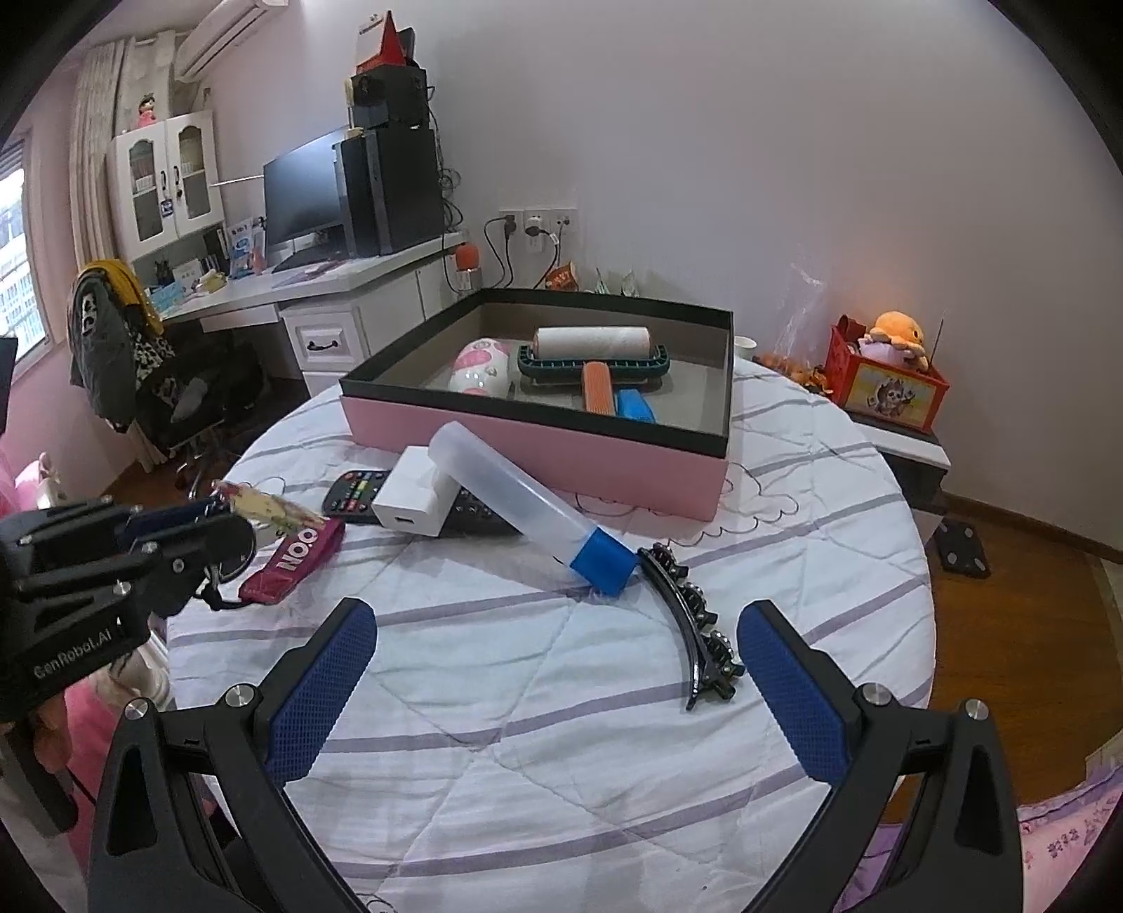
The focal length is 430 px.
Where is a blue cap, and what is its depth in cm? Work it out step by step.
Pixel: (606, 562)
Edge pixels: (582, 548), (628, 579)
Apparent size = sqrt((628 - 582)^2 + (579 - 548)^2) = 55 px
Actual size: about 2.7 cm
Distance from the camera = focal length * actual size / apparent size = 430 * 2.7 / 55 = 21.1 cm
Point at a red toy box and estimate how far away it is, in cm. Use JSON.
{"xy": [906, 397], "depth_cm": 80.6}
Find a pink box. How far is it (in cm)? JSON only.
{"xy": [668, 467], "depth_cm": 23.4}
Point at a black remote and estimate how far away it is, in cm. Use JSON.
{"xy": [352, 492], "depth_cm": 27.0}
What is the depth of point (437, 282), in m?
1.133
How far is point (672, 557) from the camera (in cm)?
21.5
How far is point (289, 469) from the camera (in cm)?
29.9
